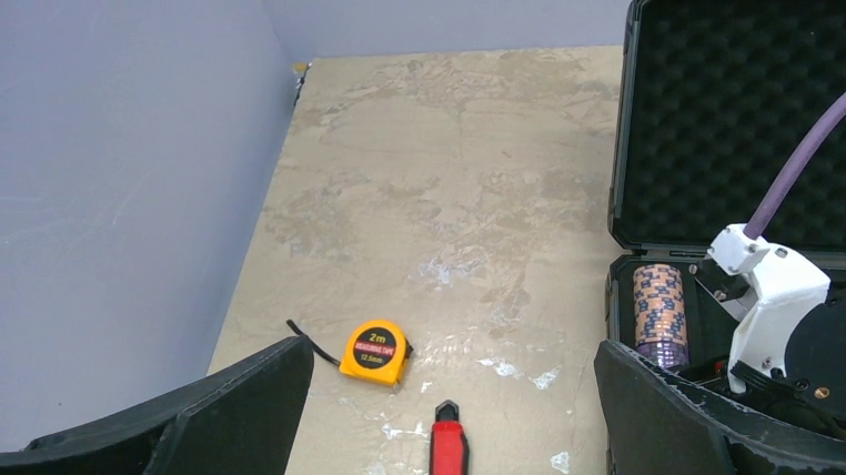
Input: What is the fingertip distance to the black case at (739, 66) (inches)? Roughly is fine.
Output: 15 in
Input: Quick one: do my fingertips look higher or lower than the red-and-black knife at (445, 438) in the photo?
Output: higher
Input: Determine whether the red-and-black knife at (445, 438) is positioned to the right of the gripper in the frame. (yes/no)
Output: no
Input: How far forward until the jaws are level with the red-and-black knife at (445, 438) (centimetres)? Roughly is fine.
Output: 8 cm
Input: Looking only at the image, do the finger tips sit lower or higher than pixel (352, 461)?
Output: higher
